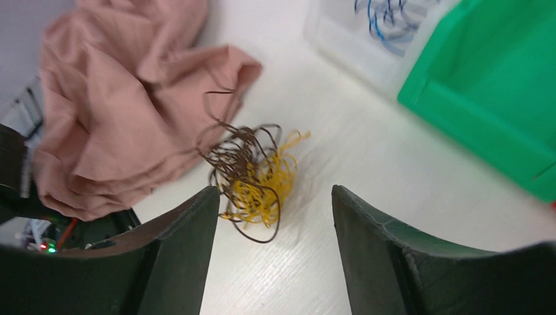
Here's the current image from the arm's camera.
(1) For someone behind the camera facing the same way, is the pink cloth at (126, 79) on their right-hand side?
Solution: No
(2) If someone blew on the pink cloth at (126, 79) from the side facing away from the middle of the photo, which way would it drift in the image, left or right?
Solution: Right
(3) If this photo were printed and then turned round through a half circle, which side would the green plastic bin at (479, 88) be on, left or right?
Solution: Left
